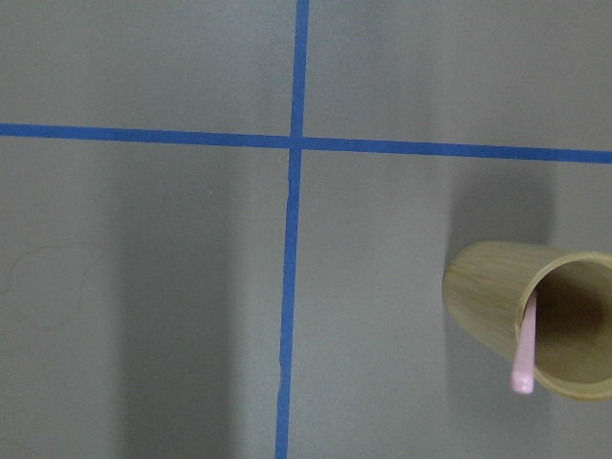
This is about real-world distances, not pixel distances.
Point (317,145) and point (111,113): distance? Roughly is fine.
17 cm
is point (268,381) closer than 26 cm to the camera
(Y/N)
N
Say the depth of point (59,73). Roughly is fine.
35 cm
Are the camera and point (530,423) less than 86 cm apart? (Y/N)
Y
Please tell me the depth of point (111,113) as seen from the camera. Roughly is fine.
35 cm
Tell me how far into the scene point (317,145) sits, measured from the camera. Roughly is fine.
36 cm
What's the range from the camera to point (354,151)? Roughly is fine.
36 cm
